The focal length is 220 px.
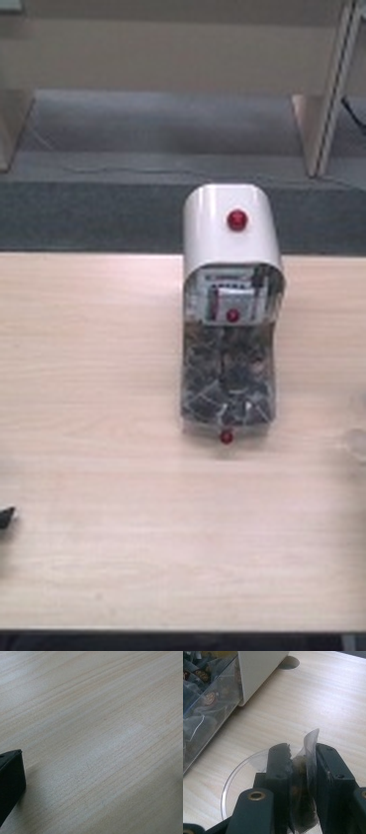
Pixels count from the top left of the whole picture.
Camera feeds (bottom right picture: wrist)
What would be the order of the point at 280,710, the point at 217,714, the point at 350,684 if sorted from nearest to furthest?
1. the point at 217,714
2. the point at 280,710
3. the point at 350,684

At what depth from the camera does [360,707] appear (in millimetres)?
308

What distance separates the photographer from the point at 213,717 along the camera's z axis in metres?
0.236

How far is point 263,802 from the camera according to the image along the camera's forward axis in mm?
67

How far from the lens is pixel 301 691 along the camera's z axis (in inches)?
13.00

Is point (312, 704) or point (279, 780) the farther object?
point (312, 704)

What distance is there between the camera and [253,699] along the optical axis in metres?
0.314

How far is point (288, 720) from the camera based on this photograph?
288 mm

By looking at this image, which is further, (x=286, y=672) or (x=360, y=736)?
(x=286, y=672)

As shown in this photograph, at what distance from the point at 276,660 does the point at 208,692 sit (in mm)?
153

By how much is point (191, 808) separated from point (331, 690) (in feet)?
0.842

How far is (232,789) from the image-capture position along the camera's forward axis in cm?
22.2

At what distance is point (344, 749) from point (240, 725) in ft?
0.440

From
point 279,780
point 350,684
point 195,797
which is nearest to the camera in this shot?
point 279,780

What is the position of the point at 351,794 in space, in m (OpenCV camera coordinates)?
(0.026, 0.018, 0.072)

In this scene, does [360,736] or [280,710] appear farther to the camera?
[280,710]

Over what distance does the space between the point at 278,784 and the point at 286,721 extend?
21.4 centimetres

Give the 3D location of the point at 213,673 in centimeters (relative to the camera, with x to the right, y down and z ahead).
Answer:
(-7.2, -8.2, 25.6)

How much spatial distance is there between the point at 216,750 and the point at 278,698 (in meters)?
0.124

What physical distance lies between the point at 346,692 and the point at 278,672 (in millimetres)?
116

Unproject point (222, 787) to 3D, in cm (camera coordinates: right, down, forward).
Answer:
(-5.4, 4.7, 22.3)

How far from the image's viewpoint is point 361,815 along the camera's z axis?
0.062 m

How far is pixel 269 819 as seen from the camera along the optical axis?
2.32 inches
